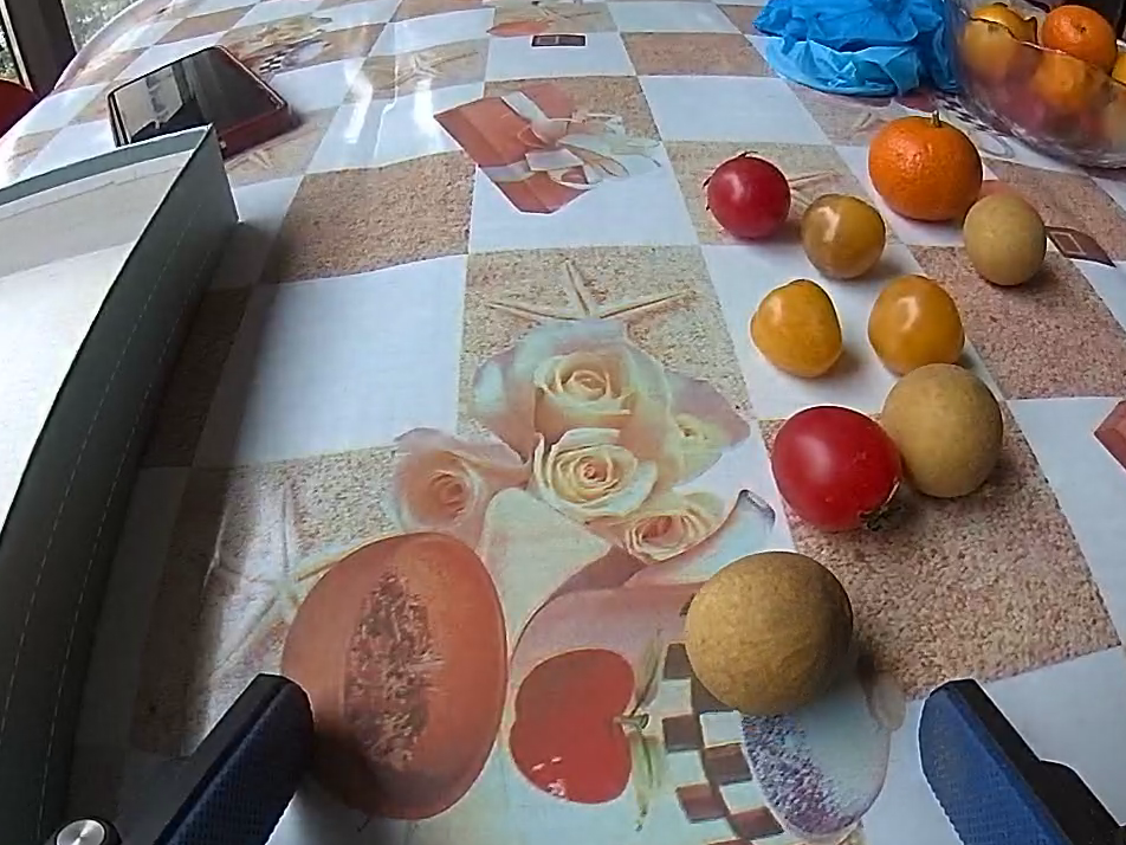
If this photo were rotated a quarter turn anticlockwise, which part would the grey box near (133, 375) end up in, bottom or top?
(A) top
(B) bottom
B
After the wrist spins the camera 180 degrees about its viewing axis, where does the grey box near (133, 375) appear, right or left?
(A) left
(B) right
B
